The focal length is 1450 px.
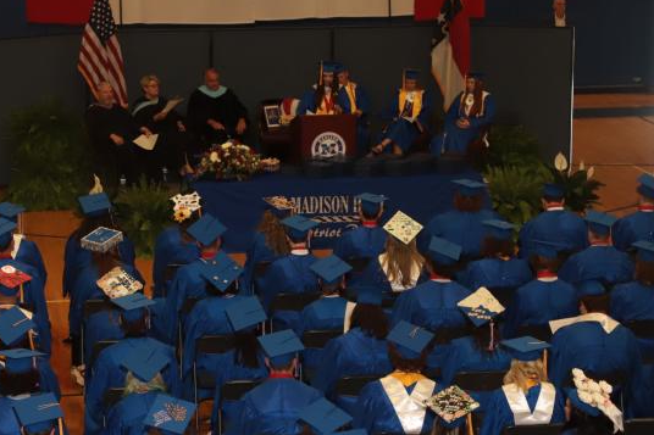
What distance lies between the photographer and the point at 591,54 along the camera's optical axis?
25.6 m

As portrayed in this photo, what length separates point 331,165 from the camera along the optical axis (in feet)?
49.1

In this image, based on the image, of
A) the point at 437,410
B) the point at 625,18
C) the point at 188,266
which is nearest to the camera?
the point at 437,410

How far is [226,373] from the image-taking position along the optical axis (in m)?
9.26

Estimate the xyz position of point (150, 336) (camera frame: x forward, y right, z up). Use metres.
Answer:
(9.14, -1.11, -0.75)

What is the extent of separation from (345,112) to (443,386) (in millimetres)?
8077

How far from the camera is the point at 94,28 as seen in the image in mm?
16726

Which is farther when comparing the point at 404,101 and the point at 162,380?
the point at 404,101

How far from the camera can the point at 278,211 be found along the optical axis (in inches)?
446

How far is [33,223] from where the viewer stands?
16.1 metres

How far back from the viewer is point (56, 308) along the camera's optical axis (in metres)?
12.9

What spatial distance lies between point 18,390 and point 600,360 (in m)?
3.44

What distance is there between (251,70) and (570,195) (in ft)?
15.6

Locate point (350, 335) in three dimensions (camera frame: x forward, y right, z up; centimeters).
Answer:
(858, 14, -69)

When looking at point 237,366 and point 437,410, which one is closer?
point 437,410

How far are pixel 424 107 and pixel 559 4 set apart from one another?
6.81 m

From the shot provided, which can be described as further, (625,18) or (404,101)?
(625,18)

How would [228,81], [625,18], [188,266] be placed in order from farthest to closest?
[625,18] > [228,81] > [188,266]

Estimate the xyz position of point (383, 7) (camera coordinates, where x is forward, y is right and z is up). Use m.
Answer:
(17.94, 0.70, 2.59)

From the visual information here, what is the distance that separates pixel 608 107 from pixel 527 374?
1691 cm

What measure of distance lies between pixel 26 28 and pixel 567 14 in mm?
9305

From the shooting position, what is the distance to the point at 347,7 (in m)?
17.9

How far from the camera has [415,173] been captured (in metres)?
15.3
